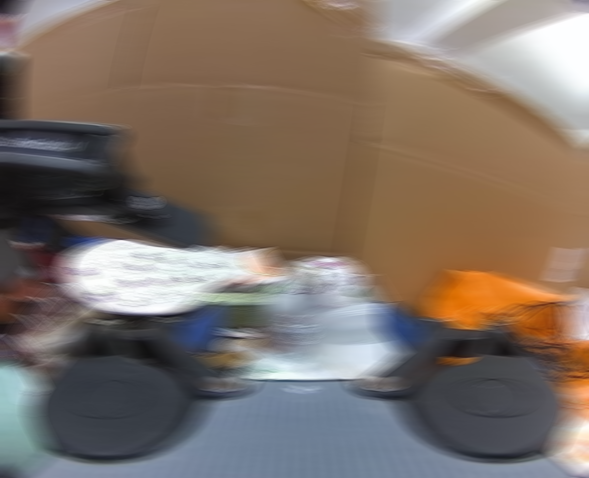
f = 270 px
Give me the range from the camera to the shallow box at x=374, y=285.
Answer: 33.3 cm.
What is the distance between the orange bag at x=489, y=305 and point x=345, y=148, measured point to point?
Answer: 33.7 cm.
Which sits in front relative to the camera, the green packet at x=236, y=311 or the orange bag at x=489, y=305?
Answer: The green packet.
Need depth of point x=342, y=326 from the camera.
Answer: 19.1 cm.
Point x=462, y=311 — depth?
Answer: 34.6 cm.
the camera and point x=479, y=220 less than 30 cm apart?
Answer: No.
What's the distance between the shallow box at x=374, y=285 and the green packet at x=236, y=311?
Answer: 19.3 cm.
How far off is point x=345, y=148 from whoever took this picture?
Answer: 34.3 cm.
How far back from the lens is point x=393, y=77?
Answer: 31.9 cm.
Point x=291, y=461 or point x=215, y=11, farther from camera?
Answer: Point x=215, y=11.
